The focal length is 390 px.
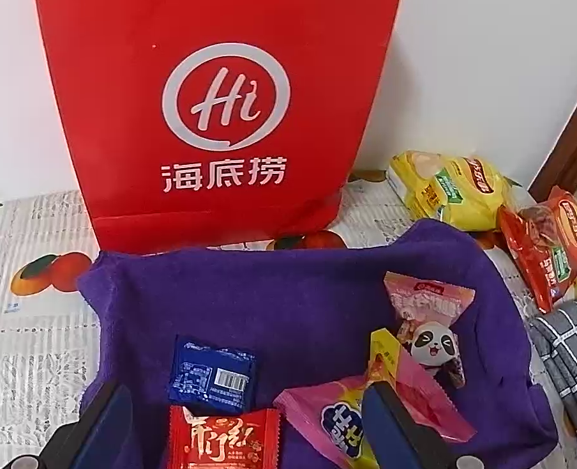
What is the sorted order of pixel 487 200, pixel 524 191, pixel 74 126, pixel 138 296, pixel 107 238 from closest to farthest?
1. pixel 74 126
2. pixel 138 296
3. pixel 107 238
4. pixel 487 200
5. pixel 524 191

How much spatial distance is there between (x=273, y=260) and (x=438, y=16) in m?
0.315

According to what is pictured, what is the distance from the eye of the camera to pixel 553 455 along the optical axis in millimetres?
252

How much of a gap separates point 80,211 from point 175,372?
22.1 centimetres

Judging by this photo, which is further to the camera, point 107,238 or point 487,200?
point 487,200

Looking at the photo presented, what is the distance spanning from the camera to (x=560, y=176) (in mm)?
567

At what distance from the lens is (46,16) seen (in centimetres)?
16.7

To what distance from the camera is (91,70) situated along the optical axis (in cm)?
20.3

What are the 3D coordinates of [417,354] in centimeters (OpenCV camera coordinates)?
(9.6, 8.5, 26.7)

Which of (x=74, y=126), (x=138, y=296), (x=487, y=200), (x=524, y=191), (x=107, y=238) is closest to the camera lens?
(x=74, y=126)

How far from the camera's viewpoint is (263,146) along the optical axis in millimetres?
285

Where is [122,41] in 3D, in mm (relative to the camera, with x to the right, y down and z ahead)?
(-92, -116, 195)

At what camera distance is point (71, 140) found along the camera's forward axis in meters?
0.236

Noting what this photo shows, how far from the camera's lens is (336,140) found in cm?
30.1

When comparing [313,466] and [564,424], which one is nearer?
[313,466]

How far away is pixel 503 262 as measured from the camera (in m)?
0.418

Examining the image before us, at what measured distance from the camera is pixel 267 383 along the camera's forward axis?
0.881ft

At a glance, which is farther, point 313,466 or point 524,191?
point 524,191

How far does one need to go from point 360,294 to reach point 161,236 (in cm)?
18.1

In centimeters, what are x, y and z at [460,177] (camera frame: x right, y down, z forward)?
(20.1, -7.0, 42.6)

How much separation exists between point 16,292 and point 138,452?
0.198 meters

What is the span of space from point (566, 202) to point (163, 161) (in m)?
0.473

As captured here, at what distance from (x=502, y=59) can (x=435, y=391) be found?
0.411 meters
